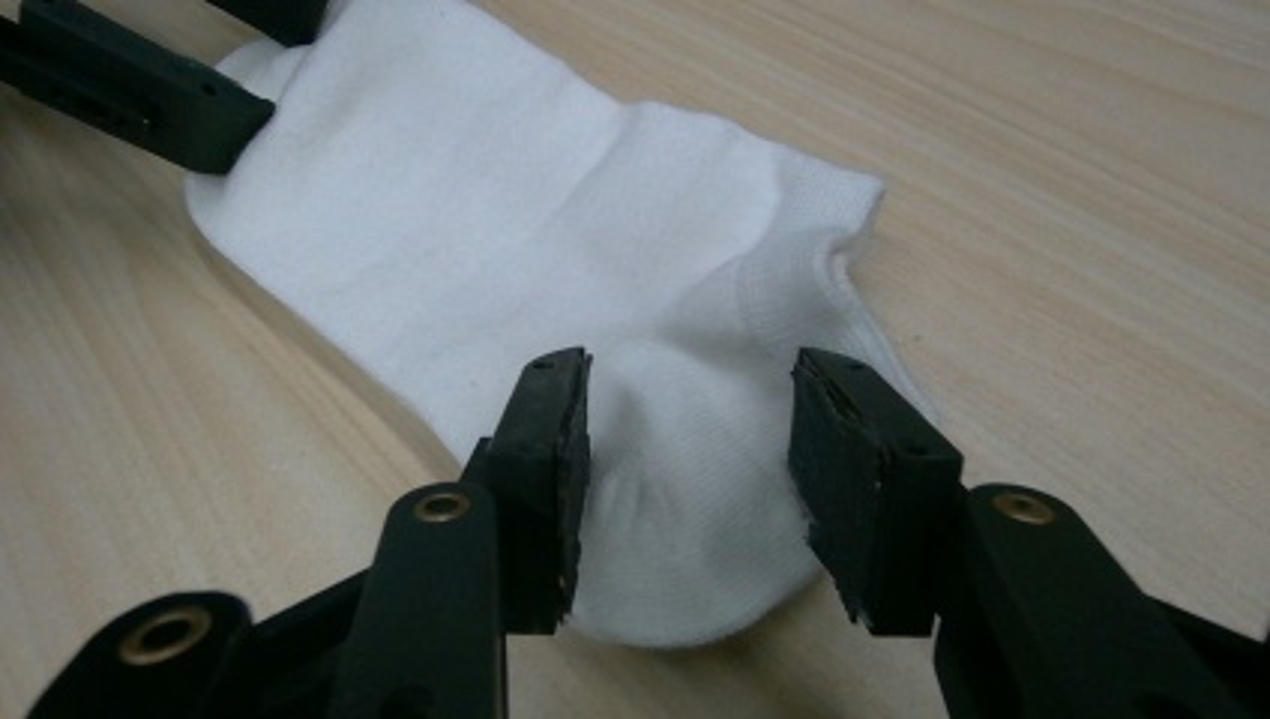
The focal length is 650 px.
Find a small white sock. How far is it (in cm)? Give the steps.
Pixel: (486, 217)
Edge pixels: (416, 415), (725, 122)
Apparent size = √((725 - 416)² + (415 - 122)²) = 426 px
Actual size ≈ 8.2 cm
Depth = focal length × actual size / apparent size = 650 × 8.2 / 426 = 12.5 cm
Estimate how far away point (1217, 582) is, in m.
0.100
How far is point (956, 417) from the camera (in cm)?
11.6
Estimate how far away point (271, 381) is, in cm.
13.2
